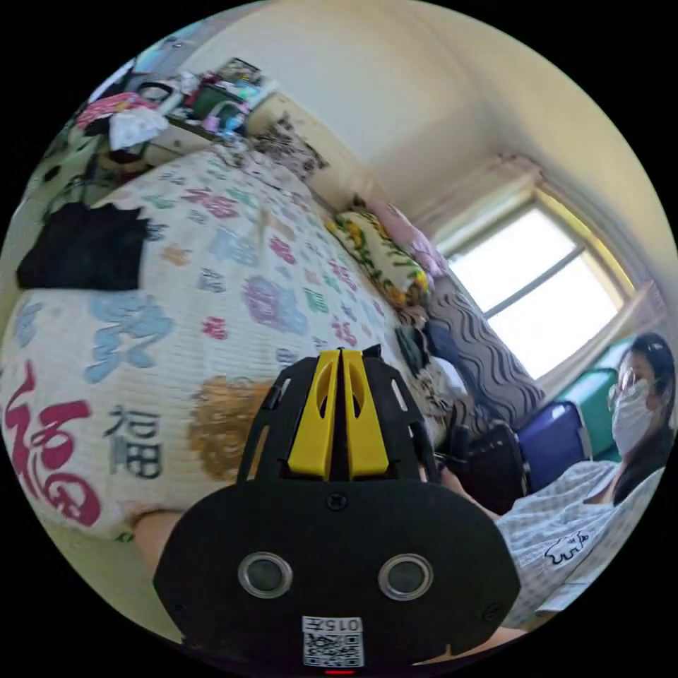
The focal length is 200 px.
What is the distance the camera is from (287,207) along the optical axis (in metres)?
0.98

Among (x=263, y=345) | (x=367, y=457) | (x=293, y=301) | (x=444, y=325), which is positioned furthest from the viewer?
(x=444, y=325)

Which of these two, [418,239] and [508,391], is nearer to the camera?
[508,391]

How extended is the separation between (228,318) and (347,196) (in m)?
2.09

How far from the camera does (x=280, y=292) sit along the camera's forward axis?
0.54 meters

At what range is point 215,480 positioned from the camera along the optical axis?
201 millimetres

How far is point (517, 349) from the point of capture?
4.458ft

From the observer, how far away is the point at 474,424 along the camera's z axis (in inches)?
40.69

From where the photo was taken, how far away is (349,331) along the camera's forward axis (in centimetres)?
72.0

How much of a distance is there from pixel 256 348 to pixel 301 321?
0.610 ft

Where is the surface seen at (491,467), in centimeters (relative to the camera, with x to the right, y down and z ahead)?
(71.5, 56.9, 67.2)

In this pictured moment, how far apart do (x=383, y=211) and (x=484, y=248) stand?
1.20m

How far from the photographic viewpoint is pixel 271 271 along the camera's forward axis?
21.60 inches

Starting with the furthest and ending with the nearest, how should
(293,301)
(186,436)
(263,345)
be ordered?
(293,301) → (263,345) → (186,436)

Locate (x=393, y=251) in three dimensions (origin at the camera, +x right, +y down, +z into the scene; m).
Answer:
(0.397, -0.723, 1.369)

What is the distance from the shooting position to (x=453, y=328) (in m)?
1.30

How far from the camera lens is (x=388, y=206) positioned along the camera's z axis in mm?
1555

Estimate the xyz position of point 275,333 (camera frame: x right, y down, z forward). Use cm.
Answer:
(-15.2, -3.1, 44.7)

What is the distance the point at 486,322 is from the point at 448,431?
855 millimetres

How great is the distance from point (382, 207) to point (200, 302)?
73.12 inches

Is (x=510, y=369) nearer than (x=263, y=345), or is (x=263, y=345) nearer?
(x=263, y=345)

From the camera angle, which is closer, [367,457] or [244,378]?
[367,457]

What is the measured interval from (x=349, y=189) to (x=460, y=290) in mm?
1517
